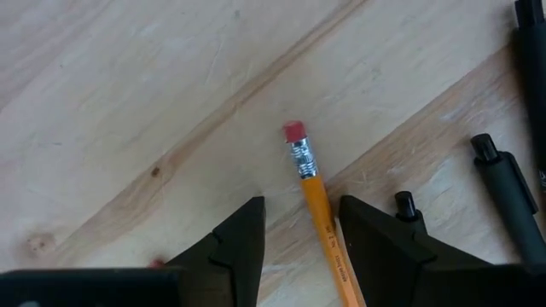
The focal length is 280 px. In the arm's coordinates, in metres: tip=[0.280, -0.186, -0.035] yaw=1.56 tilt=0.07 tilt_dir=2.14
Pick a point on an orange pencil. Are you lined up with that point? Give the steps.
Orange pencil: pixel (315, 192)
Where the gripper would land: (300, 204)
Error right in the picture: about 0.002 m
Error up in the picture: about 0.013 m
Picture right, in the arm's axes = (cos(yaw), sin(yaw)) = (cos(1.56), sin(1.56)) = (0.011, 1.000)
Picture up, in the arm's axes = (-sin(yaw), cos(yaw)) = (-1.000, 0.011)
Move = error right * picture right + error up * picture up = 0.002 * (0.011, 1.000) + 0.013 * (-1.000, 0.011) = (-0.013, 0.002) m
Target = tip + move = (0.280, -0.186) + (-0.013, 0.002) = (0.267, -0.184) m
Length of the move = sqrt((-0.013)^2 + 0.002^2) = 0.013 m
Lined up (within 0.02 m)? 0.013 < 0.02, so yes
